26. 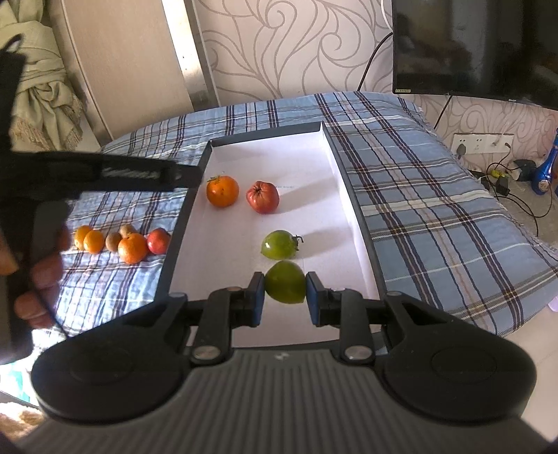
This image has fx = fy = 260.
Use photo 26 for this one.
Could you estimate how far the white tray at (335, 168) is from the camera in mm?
301 mm.
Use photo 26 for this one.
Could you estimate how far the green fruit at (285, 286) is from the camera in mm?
130 mm.
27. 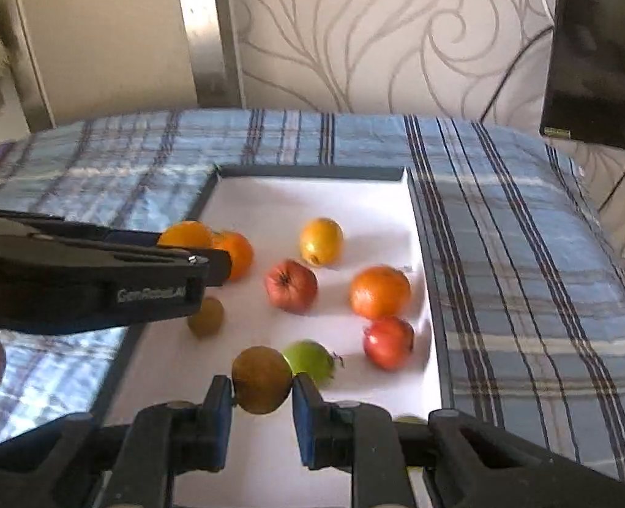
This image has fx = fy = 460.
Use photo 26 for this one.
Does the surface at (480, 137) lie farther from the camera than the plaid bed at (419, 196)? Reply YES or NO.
YES.
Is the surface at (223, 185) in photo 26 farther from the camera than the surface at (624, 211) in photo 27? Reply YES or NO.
NO.
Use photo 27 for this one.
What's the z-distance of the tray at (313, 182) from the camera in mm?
391 mm.
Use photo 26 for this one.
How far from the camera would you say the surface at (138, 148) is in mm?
482 mm.
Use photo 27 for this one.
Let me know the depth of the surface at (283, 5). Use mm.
584 mm.
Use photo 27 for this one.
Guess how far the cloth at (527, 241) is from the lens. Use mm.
362 mm.
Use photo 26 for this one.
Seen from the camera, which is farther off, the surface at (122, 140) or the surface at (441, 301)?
The surface at (122, 140).
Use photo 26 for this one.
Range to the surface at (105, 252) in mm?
289 mm.
